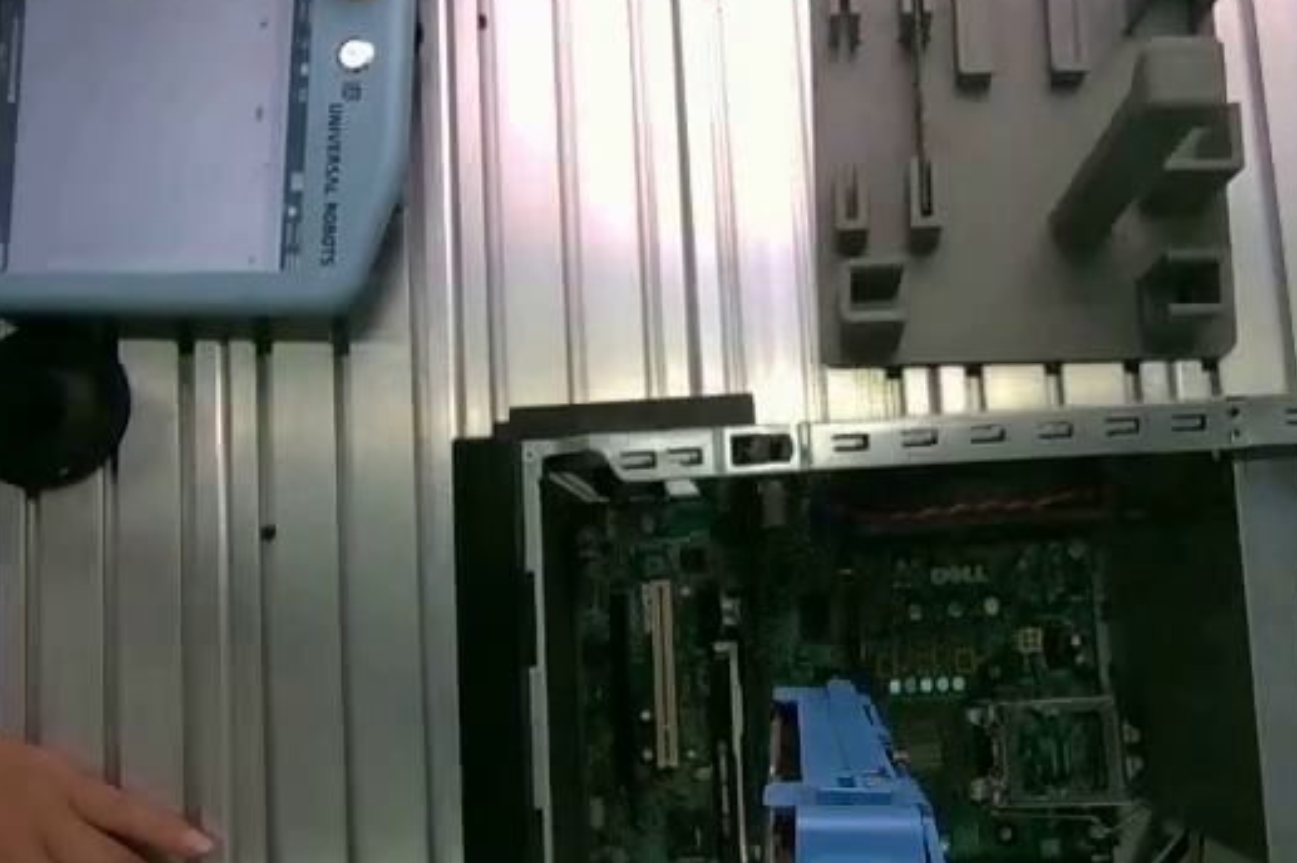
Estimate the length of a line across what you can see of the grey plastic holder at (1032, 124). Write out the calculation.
Physical span ~ 20.2 cm
Edges: (817, 151), (1241, 138)
Apparent span = sqrt((1241 - 817)**2 + (151 - 138)**2) = 424 px
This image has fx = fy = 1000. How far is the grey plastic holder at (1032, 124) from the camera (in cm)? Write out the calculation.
Distance = focal length * physical span / apparent span = 1000 * 20.2 / 424 = 47.6 cm
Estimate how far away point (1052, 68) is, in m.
0.494
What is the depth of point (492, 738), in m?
0.314
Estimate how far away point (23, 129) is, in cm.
48.4
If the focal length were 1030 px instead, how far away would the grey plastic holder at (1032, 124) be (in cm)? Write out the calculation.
Distance = focal length * physical span / apparent span = 1030 * 20.2 / 424 = 49.1 cm
